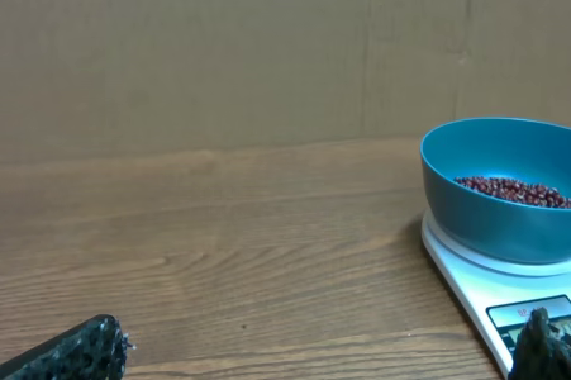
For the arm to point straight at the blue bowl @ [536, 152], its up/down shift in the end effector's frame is 6.8 cm down.
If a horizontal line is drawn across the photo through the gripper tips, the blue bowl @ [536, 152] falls above it.
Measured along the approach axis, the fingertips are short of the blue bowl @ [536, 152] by 30.7 cm.
